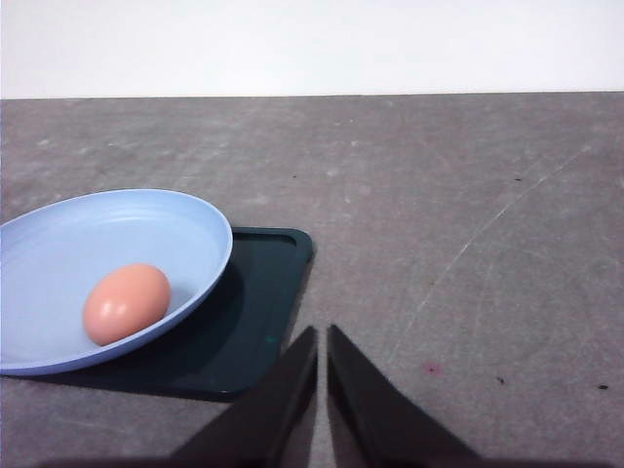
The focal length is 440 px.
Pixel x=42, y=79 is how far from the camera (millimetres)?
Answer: About 749 mm.
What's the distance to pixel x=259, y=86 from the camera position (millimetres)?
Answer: 708 mm from the camera.
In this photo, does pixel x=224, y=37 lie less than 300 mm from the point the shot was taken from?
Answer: No
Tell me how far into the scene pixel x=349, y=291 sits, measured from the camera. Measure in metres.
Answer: Somewhere near 0.313 m.
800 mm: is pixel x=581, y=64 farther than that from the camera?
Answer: No
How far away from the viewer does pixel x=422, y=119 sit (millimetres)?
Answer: Pixel x=422, y=119 sits about 592 mm away.
